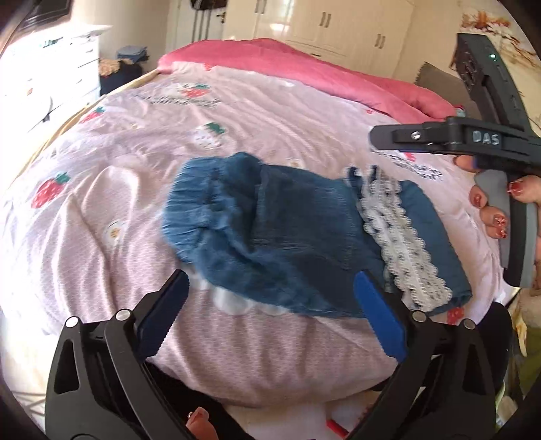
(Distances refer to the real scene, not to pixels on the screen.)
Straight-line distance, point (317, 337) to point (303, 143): 31.1 cm.
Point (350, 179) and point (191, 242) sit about 20.9 cm from each other.
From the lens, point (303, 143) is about 35.7 cm away.
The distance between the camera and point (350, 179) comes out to 25.7 cm.
